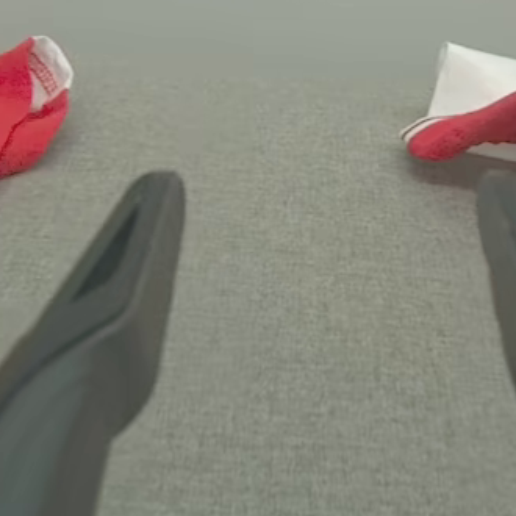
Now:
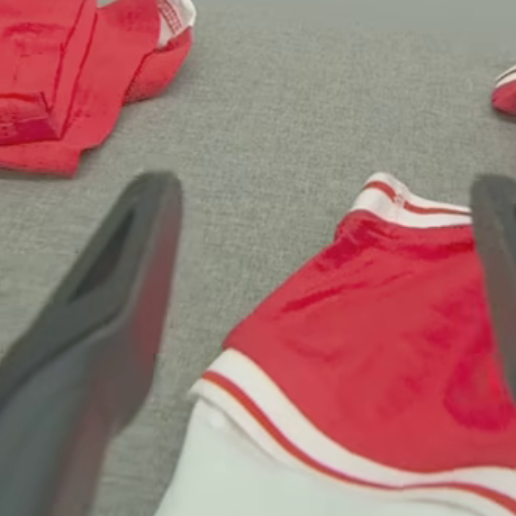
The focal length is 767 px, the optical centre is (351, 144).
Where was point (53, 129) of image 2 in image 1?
out of view
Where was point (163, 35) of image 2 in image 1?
[37, 98]
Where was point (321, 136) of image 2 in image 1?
[211, 205]
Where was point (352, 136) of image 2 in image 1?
[245, 203]
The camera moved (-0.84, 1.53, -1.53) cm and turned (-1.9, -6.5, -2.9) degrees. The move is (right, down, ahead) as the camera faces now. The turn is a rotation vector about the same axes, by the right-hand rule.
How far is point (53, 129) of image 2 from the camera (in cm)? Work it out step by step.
Match in image 1: out of view, so can't triangulate
Estimated depth ≈ 29.0 cm
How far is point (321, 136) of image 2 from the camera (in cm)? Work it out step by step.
Match in image 1: (211, 205)
Lens distortion: small
With the camera's turn undone = (211, 205) rotated by (1.9, 6.5, 2.9) degrees = (297, 174)
Parallax in y = 174 - 136 = 38 px
Pixels from centre = 174 - 144 = 30 px
Depth = (focal length · move down - pixels from centre · move ahead) / parallax = (767 · 1.53 - 30 · (-1.53)) / 38 = (1173.51 - (-45.9)) / 38 = 1219.41 / 38 = 32.1 cm
